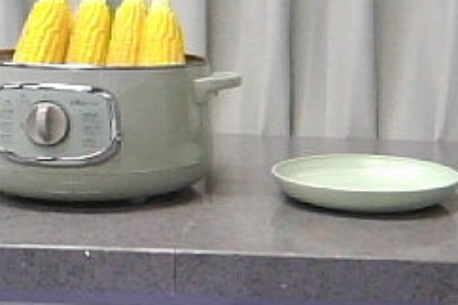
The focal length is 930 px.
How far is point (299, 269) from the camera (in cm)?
77.2
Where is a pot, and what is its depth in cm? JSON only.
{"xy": [70, 133], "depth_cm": 85.2}
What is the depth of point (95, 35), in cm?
102.2
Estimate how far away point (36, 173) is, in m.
0.866
